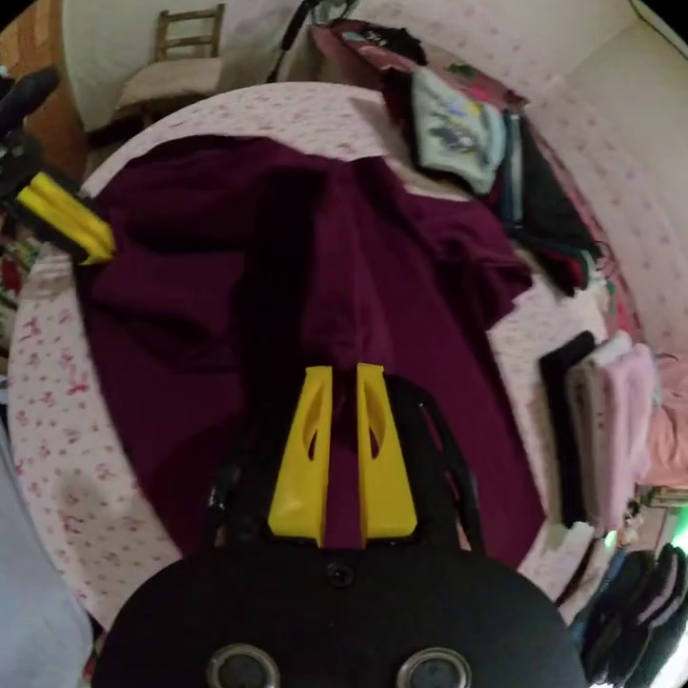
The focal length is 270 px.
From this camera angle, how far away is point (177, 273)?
0.804ft

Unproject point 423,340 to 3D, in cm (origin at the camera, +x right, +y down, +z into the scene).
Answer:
(10.3, -0.5, 33.7)

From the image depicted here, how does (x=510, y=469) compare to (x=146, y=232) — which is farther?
(x=510, y=469)

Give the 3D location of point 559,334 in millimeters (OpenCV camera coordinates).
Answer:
(498, -32, 501)

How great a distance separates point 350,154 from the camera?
0.41 metres

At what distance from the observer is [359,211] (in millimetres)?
350

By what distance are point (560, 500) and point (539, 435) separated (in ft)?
0.61

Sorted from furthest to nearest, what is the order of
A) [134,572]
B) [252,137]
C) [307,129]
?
[307,129] > [252,137] > [134,572]

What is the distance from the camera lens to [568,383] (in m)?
0.38

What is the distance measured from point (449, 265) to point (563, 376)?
0.990 feet

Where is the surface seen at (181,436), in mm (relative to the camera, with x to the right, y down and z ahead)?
(-151, 83, 210)

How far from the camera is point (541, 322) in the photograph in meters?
0.48

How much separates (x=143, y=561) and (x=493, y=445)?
0.47 metres

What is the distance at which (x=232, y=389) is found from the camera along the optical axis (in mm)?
237

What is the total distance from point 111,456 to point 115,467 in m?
0.01

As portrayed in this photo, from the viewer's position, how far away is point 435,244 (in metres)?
0.36

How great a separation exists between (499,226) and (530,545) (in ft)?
1.95

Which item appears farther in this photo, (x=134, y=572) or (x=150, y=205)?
(x=150, y=205)

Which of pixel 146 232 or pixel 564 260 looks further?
pixel 564 260

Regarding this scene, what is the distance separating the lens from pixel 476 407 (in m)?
0.35

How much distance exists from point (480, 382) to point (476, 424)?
0.202ft

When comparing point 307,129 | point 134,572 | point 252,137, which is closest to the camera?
point 134,572

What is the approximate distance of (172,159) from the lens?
10.49 inches
